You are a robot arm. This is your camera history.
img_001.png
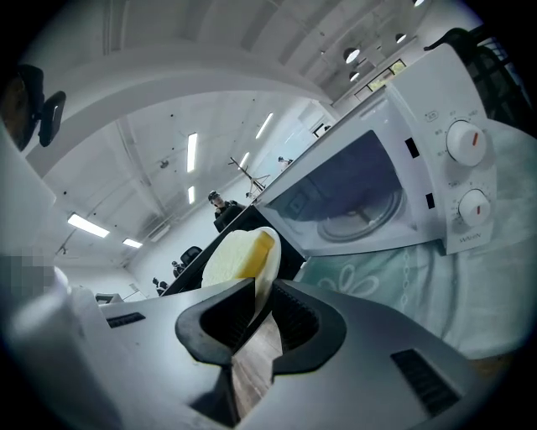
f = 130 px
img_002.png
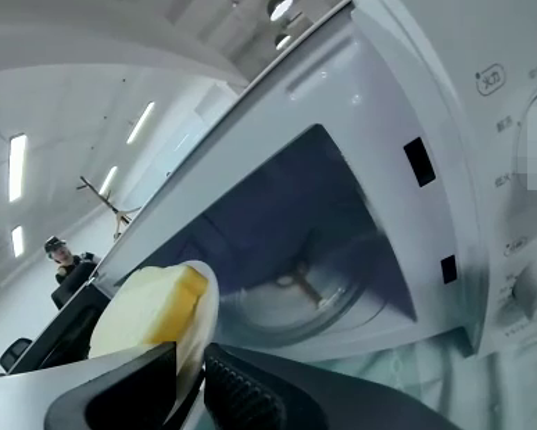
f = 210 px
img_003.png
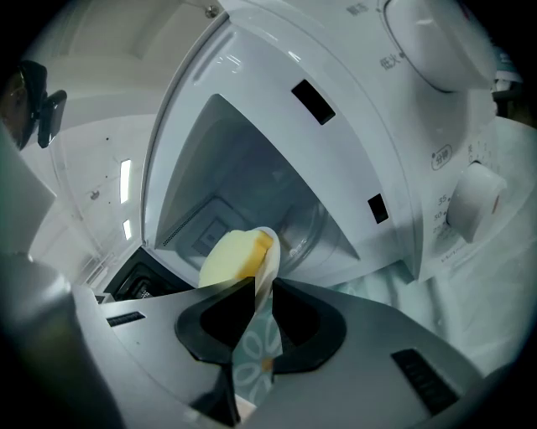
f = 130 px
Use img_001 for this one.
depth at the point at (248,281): 3.6 in
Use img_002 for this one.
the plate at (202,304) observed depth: 4.4 in
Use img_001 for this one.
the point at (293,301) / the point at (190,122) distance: 147.2 in
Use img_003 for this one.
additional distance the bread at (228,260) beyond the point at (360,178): 2.9 in
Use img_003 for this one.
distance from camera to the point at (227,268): 5.3 in
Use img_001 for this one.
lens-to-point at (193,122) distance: 95.7 in
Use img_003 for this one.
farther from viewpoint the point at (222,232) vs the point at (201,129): the point at (222,232)
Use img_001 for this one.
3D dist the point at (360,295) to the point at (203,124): 157.5 in
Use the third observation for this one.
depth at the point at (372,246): 3.7 in
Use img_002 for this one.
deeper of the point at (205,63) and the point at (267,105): the point at (205,63)
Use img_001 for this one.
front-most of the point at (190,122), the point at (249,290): the point at (249,290)
